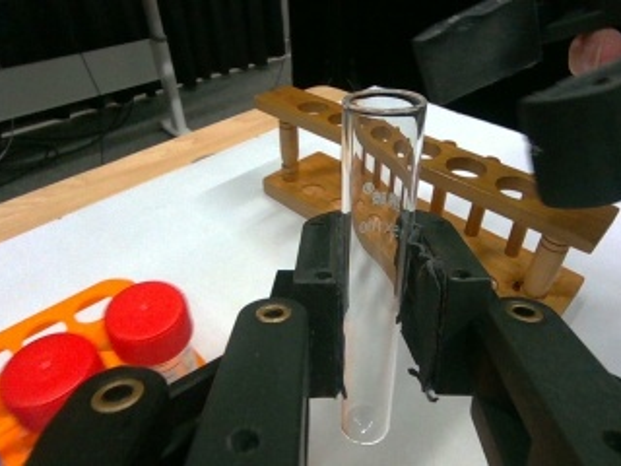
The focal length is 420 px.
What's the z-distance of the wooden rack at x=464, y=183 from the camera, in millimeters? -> 216 mm.
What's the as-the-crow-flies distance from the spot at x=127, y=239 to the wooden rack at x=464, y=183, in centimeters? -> 24.5 cm.
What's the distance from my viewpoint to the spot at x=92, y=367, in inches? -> 3.9 in.
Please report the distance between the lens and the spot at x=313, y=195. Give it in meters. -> 0.338 m.
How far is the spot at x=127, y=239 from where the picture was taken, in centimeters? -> 32.4 cm.
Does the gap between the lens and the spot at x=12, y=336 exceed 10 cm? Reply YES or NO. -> YES.
